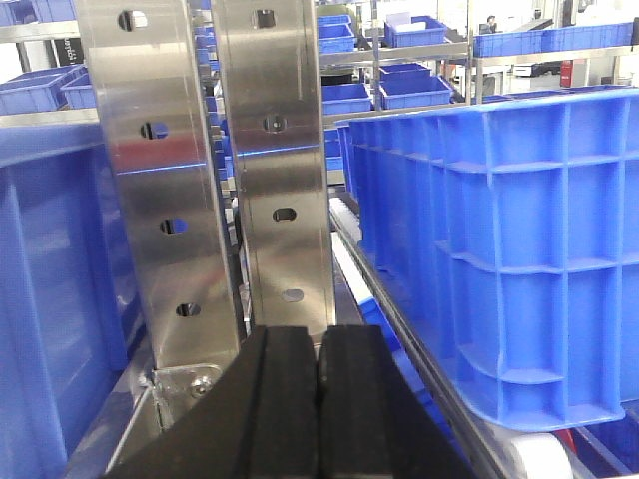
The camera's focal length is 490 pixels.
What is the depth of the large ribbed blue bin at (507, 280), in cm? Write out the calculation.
Physical size ≈ 15.6 cm
Edge pixels: (489, 105), (523, 429)
Apparent size = √((523 - 489)² + (429 - 105)²) = 326 px
Distance = focal length × physical size / apparent size = 490 × 15.6 / 326 = 23.4 cm
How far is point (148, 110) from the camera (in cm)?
23.6
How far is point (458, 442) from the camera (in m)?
0.28
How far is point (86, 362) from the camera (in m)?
0.27
